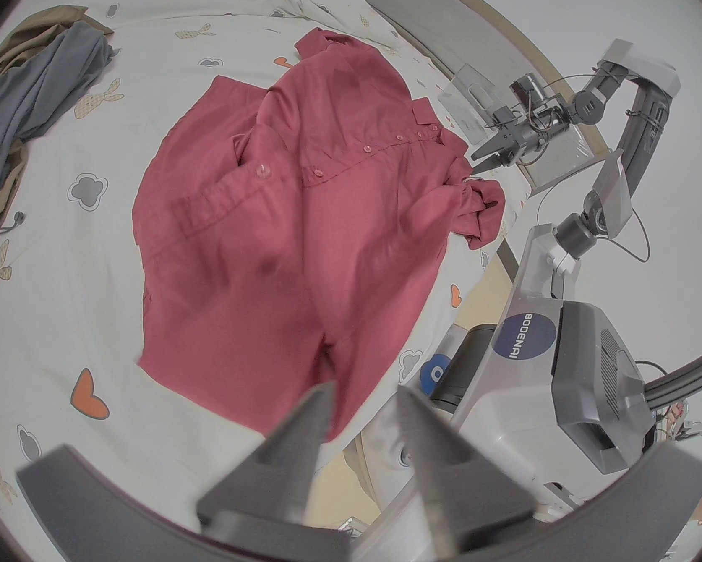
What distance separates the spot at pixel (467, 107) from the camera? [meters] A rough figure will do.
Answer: 0.49 m
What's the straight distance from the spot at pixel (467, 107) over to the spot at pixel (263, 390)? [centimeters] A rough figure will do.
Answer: 82 cm
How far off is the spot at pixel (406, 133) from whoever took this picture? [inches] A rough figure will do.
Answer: 14 in
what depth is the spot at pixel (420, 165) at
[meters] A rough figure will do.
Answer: 0.34 m
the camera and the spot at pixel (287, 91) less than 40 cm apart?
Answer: yes
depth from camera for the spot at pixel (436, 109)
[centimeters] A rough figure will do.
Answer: 49 cm
